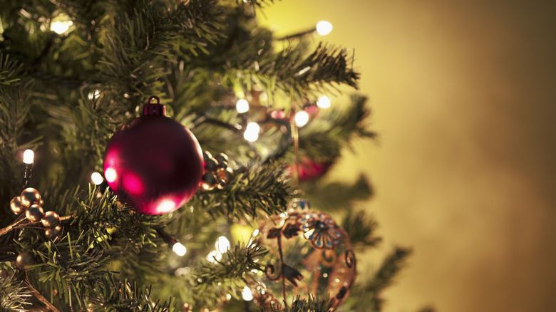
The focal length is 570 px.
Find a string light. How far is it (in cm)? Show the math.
Location: (28, 167)
Opposite edges: (25, 188), (29, 149)
Size in pixels = sqrt((29 - 25)^2 + (188 - 149)^2) = 39 px
Real size ≈ 2.4 cm
Distance from the camera = focal length * real size / size in pixels = 570 * 2.4 / 39 = 35.1 cm
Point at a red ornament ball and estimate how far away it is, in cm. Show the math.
Location: (153, 162)
Opposite edges: (149, 99), (159, 213)
Size in pixels = sqrt((159 - 149)^2 + (213 - 99)^2) = 114 px
Real size ≈ 7.0 cm
Distance from the camera = focal length * real size / size in pixels = 570 * 7.0 / 114 = 35.0 cm
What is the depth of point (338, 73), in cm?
41.9
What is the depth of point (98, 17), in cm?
47.0
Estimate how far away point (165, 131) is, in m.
0.35
